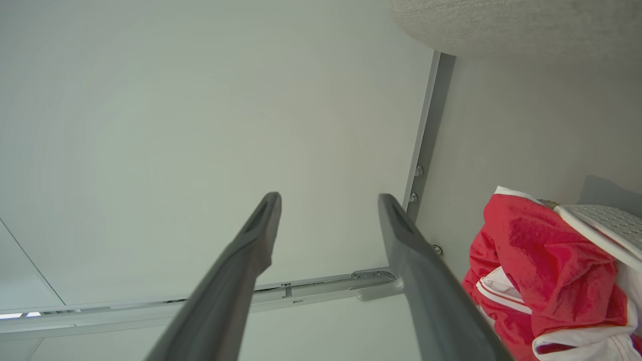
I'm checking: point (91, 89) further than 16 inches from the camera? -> yep
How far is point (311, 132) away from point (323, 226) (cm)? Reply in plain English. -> The Euclidean distance from point (311, 132) to point (323, 226) measures 32.5 centimetres.
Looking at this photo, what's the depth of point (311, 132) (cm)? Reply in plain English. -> From the lens, point (311, 132) is about 65.8 centimetres away.
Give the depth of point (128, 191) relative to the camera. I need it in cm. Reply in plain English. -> Seen from the camera, point (128, 191) lies at a depth of 63.2 centimetres.
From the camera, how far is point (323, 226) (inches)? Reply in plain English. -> Seen from the camera, point (323, 226) lies at a depth of 32.1 inches.
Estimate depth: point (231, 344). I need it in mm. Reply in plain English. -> The depth of point (231, 344) is 61 millimetres.
